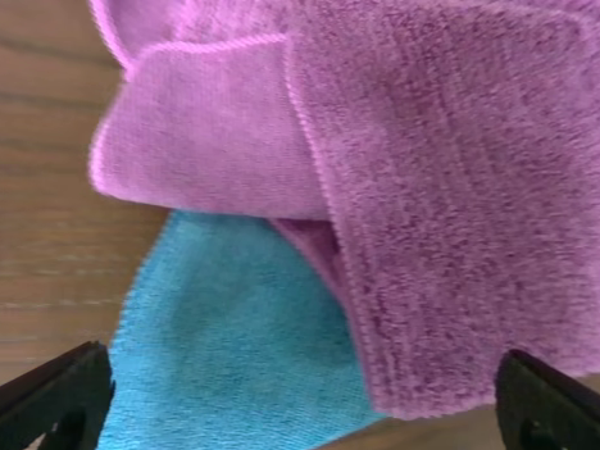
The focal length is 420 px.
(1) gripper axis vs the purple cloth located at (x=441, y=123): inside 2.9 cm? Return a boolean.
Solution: false
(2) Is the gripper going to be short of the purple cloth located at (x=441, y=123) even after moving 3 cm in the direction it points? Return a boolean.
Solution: true
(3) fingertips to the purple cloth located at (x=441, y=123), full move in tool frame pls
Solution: right: 4.4 cm, up: 4.7 cm and forward: 6.1 cm
